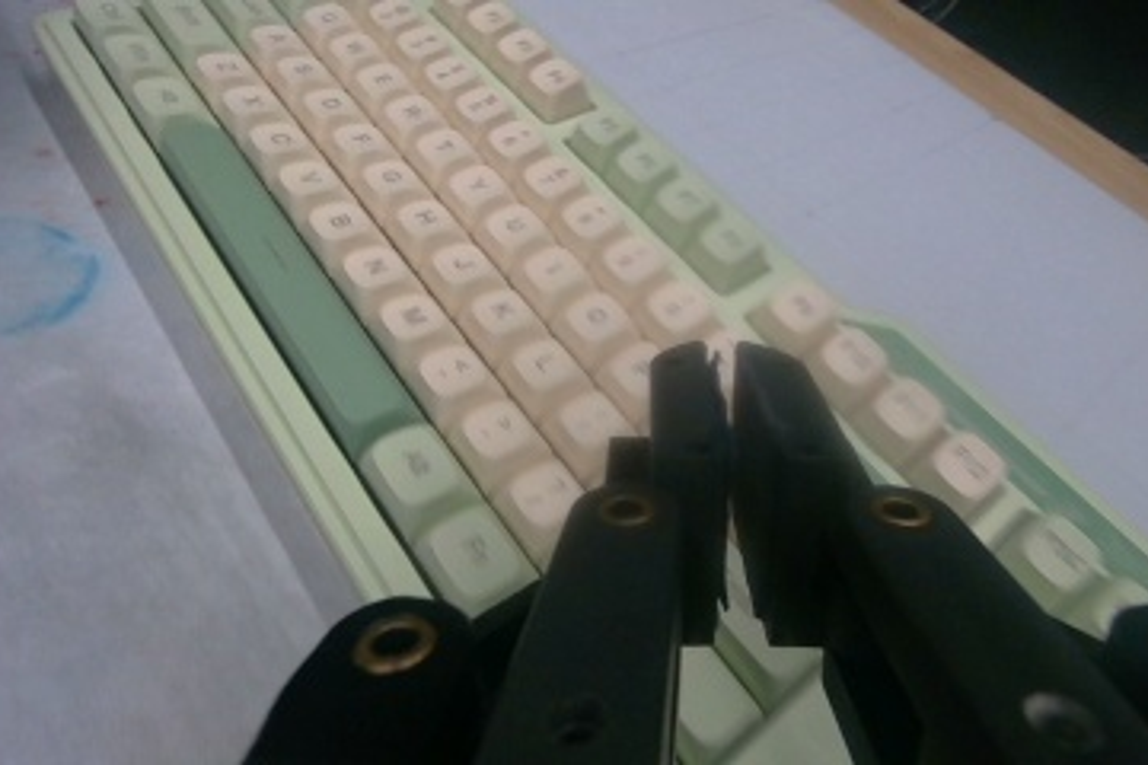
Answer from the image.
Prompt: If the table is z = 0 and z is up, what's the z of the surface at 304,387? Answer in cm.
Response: around 1.9 centimetres

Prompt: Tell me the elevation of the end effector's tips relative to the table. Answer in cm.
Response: around 7.4 centimetres

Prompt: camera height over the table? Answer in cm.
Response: around 16.5 centimetres

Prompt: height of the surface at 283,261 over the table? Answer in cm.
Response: around 2.8 centimetres

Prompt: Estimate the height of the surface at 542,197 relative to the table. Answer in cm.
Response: around 3.3 centimetres

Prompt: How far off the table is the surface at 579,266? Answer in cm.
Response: around 3.2 centimetres

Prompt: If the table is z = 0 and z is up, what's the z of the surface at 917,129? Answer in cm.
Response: around 0.0 centimetres

